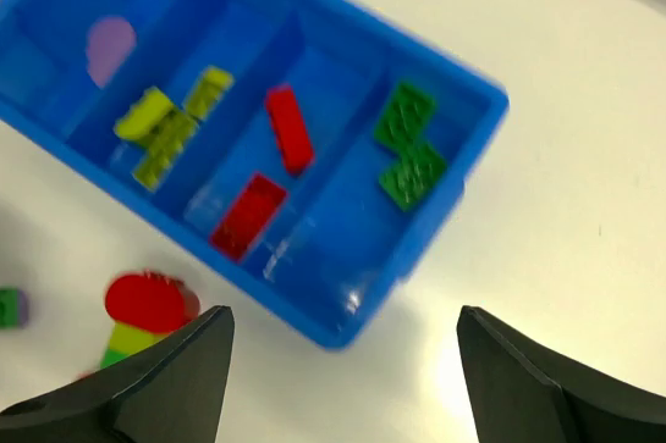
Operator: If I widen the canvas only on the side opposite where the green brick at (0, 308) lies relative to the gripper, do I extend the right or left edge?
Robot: Right
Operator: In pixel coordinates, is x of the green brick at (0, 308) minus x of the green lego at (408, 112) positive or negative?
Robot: Negative
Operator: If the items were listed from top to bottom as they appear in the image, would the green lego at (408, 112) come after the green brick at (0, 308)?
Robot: No
